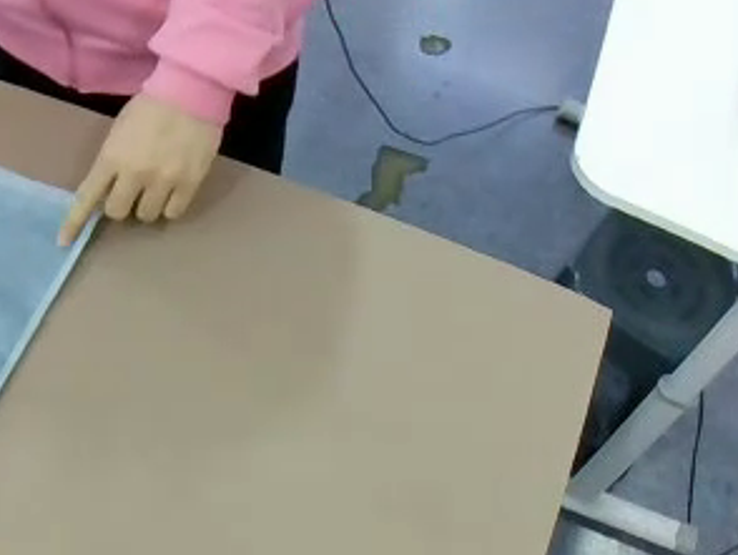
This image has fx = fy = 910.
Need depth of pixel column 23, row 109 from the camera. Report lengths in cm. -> Around 84.2 cm
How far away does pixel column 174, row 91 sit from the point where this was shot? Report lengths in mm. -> Around 724 mm
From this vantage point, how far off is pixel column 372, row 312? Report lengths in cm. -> Around 76.6 cm
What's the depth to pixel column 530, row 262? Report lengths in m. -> Around 1.958 m
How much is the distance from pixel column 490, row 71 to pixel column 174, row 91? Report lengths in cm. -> Around 167.5 cm
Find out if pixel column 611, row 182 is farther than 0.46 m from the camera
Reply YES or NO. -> YES
